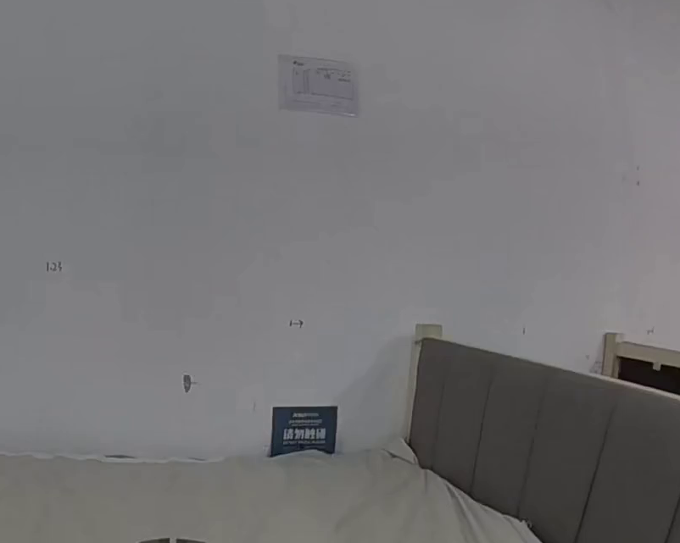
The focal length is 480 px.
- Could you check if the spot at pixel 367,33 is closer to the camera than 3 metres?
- yes
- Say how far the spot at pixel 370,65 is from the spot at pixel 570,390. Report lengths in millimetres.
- I get 996 millimetres.
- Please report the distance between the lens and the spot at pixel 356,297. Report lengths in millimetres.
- The camera is 1281 millimetres from the spot at pixel 356,297.
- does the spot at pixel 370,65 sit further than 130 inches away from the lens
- no
